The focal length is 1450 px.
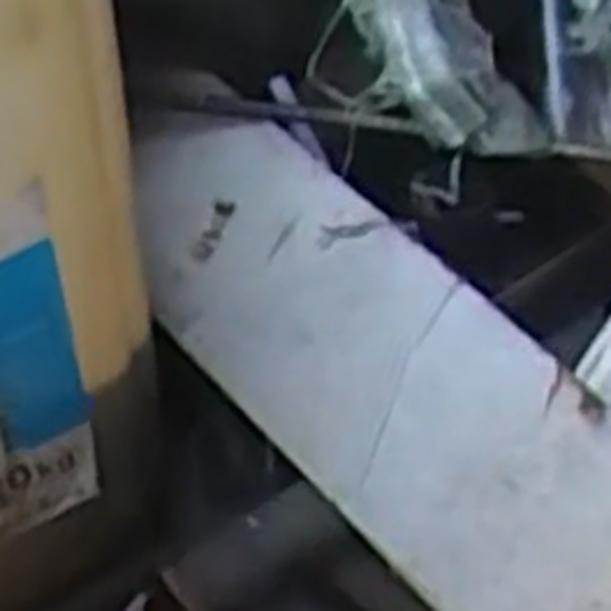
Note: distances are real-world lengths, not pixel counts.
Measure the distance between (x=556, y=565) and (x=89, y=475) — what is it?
18.7cm

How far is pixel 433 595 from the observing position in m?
0.510

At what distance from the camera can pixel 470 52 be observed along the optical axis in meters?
0.572

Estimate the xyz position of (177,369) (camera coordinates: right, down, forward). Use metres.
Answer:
(-0.054, 0.027, 0.617)

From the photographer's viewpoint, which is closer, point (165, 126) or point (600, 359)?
point (600, 359)

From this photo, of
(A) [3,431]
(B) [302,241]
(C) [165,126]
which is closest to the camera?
(A) [3,431]

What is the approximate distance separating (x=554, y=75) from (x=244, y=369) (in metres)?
0.209

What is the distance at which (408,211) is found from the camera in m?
0.617

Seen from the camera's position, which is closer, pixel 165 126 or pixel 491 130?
pixel 491 130

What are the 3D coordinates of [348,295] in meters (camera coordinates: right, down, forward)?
(0.017, -0.004, 0.570)

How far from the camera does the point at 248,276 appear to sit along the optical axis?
1.960ft

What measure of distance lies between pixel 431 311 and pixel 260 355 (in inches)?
2.92

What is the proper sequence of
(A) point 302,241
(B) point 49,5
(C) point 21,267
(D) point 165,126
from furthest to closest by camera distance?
(D) point 165,126
(A) point 302,241
(C) point 21,267
(B) point 49,5

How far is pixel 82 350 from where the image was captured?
1.736ft

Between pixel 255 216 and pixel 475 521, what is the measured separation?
168 millimetres

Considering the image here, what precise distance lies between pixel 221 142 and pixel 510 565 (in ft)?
0.767

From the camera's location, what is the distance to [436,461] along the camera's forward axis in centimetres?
53.7

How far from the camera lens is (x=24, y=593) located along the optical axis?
0.599m

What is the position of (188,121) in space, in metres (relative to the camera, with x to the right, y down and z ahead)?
(-0.051, -0.080, 0.645)

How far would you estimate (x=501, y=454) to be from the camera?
1.734ft

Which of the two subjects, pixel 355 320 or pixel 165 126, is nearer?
pixel 355 320

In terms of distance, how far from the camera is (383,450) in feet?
1.778
